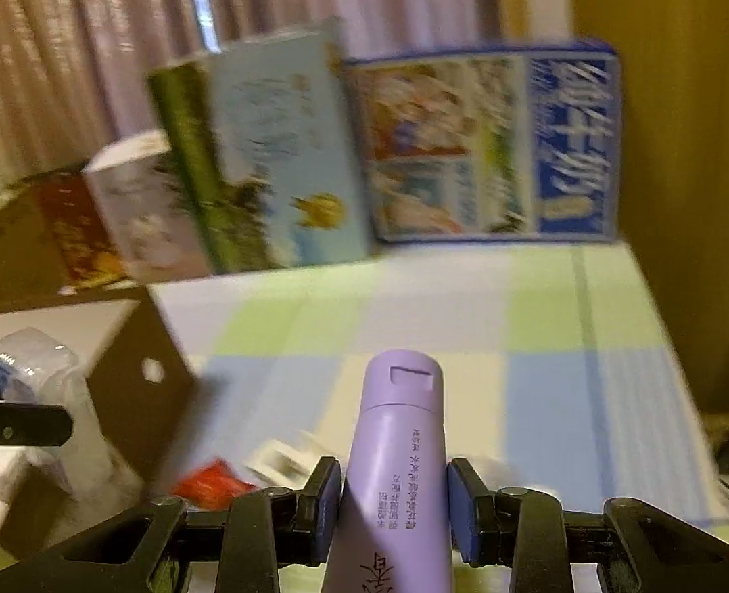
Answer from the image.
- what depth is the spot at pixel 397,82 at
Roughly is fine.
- About 50cm.
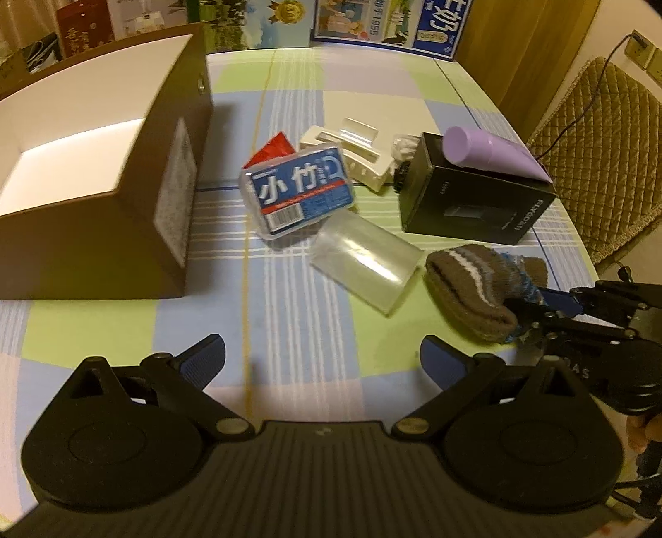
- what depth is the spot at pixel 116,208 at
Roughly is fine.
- About 12cm.
